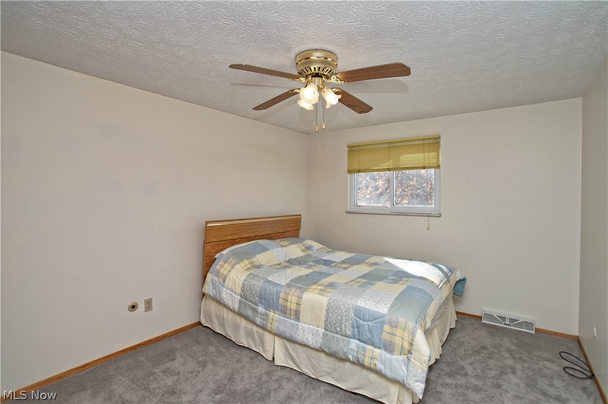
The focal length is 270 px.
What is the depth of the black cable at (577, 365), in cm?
224.4
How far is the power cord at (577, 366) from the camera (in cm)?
224.4
